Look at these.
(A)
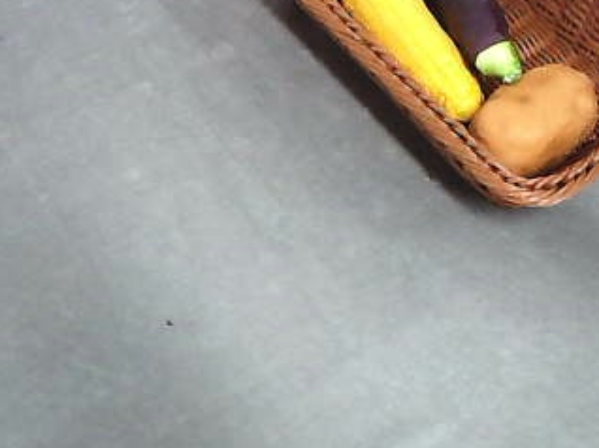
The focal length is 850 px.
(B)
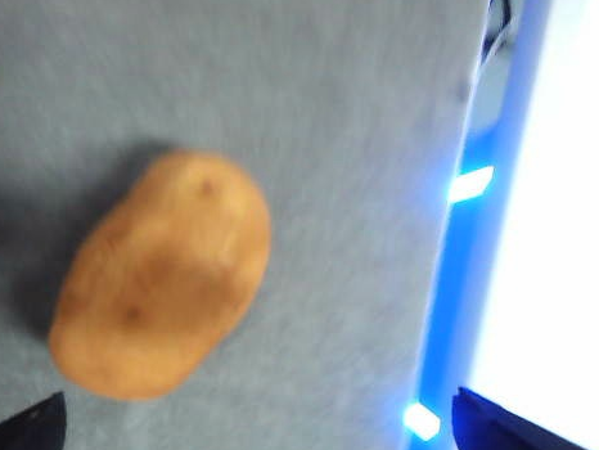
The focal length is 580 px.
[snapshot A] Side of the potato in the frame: right.
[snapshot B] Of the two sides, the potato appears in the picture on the left.
